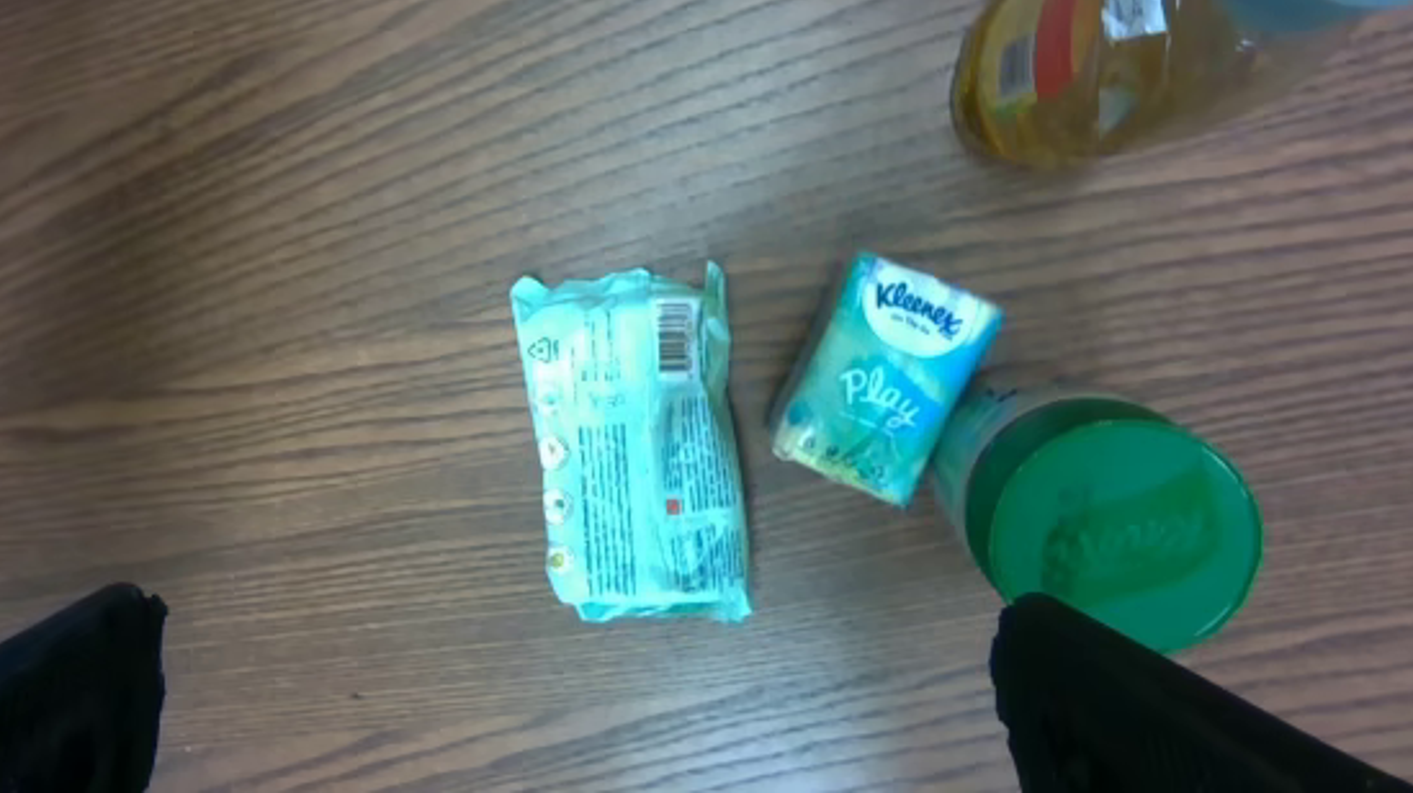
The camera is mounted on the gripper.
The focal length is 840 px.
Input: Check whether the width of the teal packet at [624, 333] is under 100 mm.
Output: Yes.
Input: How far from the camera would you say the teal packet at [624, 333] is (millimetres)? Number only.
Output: 293
